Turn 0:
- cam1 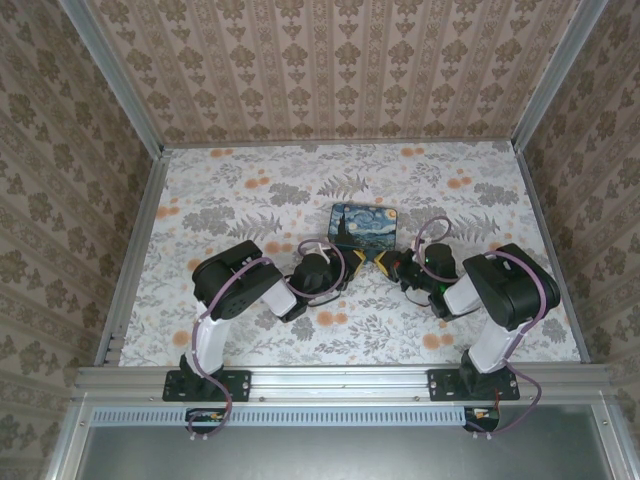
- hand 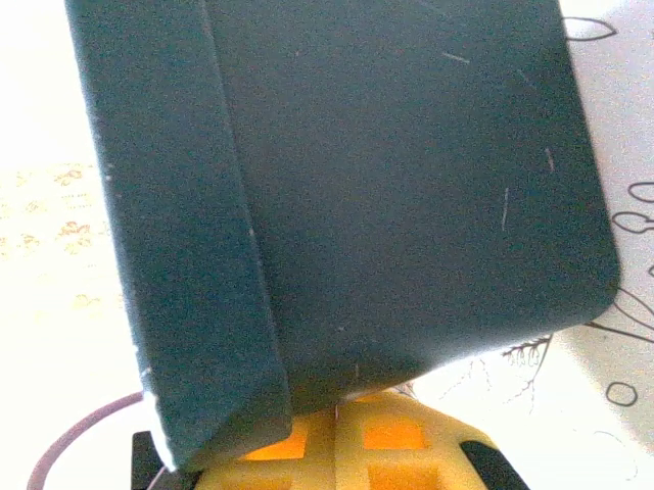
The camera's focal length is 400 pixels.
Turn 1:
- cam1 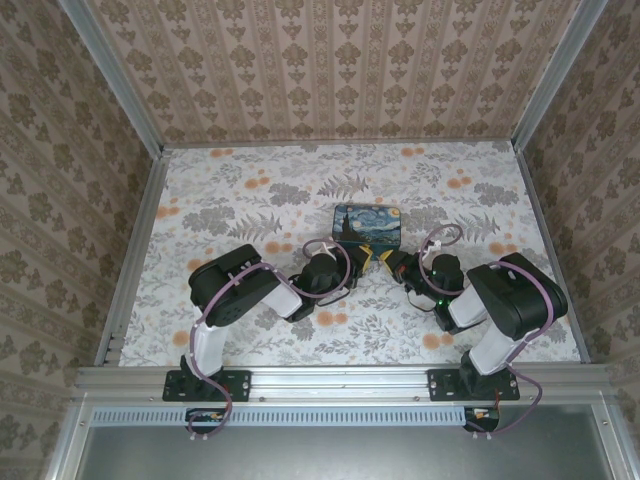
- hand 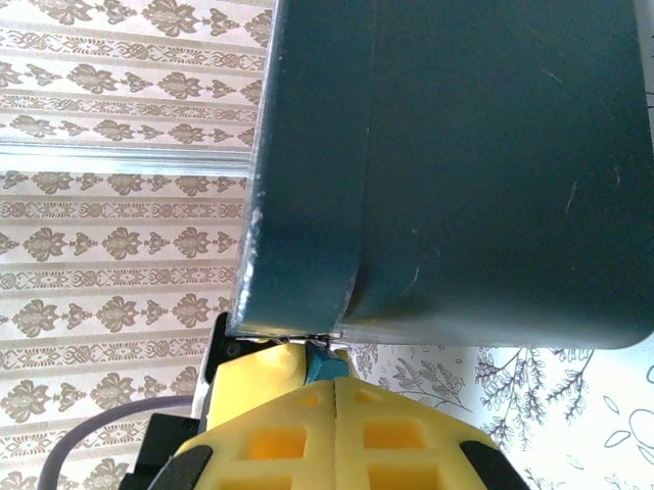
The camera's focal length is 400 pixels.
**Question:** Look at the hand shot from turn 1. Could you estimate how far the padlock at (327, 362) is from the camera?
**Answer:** 117mm

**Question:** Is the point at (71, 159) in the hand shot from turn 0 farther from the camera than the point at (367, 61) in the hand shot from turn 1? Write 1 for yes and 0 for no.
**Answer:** 1

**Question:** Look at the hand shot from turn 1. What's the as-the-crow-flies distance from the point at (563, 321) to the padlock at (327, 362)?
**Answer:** 65mm

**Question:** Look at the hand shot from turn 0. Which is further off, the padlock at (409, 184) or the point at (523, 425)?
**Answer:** the point at (523, 425)

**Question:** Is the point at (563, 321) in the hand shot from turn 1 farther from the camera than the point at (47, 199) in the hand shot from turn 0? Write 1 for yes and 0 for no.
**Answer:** 0

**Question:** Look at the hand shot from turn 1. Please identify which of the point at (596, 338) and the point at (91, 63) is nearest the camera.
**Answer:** the point at (596, 338)

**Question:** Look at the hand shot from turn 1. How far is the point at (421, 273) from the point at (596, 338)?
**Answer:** 48mm

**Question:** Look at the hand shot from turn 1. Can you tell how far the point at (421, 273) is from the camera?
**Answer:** 63mm

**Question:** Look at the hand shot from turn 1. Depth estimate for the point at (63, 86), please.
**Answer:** 647mm

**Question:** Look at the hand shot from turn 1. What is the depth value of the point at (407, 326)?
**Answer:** 72mm

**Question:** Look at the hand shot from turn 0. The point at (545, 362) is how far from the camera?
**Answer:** 87mm

